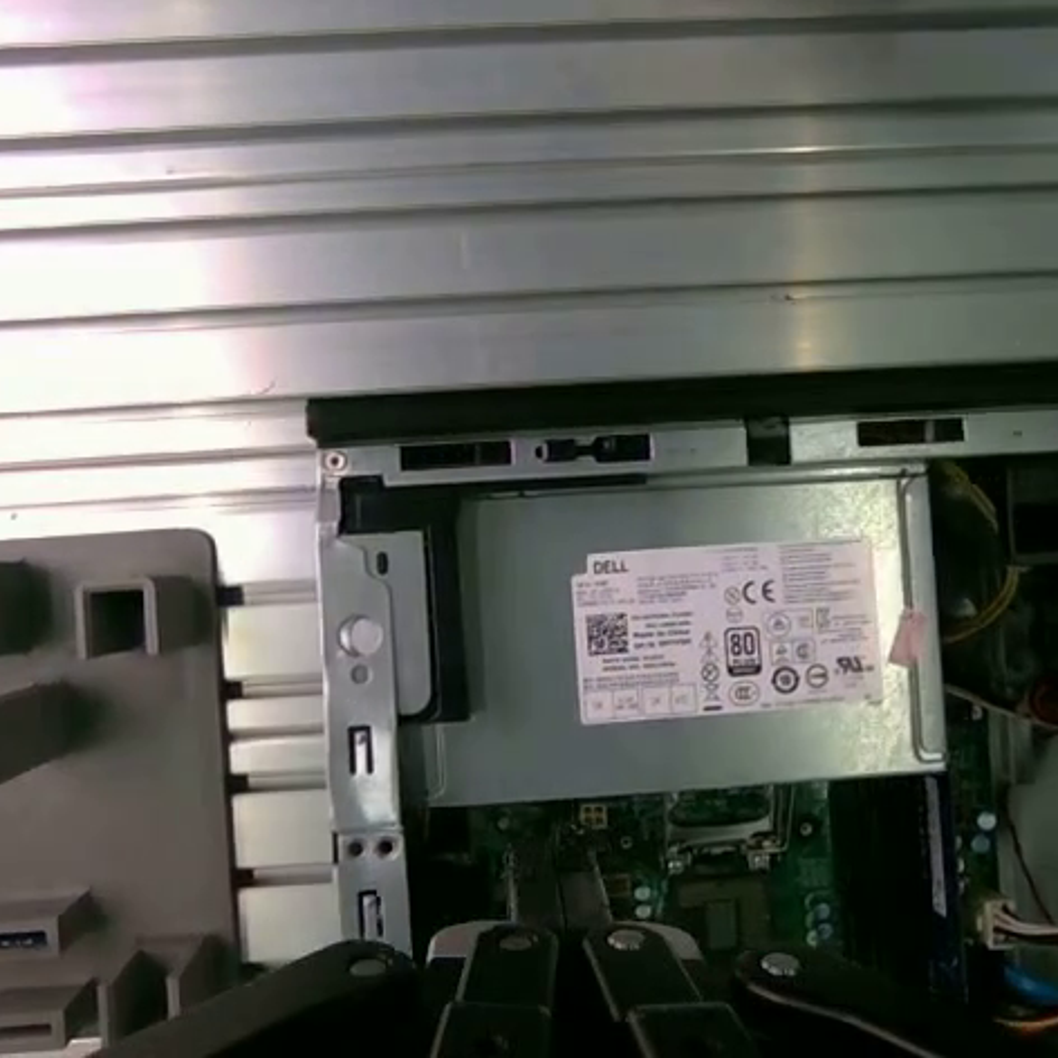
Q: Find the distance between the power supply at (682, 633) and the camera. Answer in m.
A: I'd estimate 0.224 m.
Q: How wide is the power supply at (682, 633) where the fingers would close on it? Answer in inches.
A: It's about 3.1 in across.
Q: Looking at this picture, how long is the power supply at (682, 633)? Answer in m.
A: My estimate is 0.121 m.
